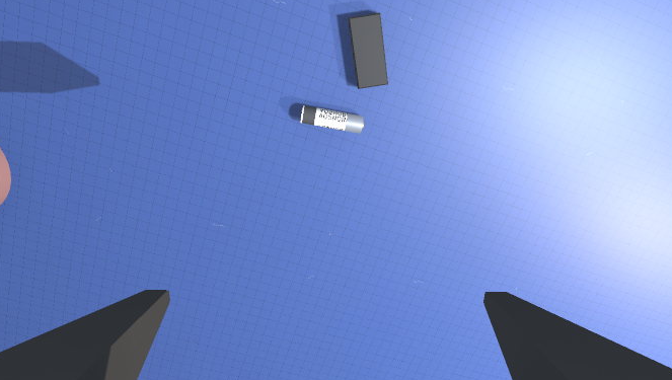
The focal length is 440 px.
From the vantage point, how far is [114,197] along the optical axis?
391 mm

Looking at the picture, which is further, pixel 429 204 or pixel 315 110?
pixel 429 204

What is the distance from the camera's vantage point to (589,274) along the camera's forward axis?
428mm

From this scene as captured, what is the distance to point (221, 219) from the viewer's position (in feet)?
1.31

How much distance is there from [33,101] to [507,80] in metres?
0.38

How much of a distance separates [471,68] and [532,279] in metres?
0.22

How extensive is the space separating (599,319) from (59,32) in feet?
1.82

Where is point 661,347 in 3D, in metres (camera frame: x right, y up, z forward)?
(0.353, -0.170, 0.463)

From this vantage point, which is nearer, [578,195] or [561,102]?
[561,102]

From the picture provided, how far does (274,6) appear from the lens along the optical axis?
1.109 ft

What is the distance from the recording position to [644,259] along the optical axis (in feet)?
1.39

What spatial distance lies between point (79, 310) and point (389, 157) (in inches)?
12.97

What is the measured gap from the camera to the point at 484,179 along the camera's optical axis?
15.38 inches

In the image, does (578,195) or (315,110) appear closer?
(315,110)

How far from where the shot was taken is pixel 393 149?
37.9 cm

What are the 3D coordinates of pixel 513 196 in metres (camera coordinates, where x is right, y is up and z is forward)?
(0.162, -0.005, 0.397)

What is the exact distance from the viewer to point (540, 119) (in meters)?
0.37
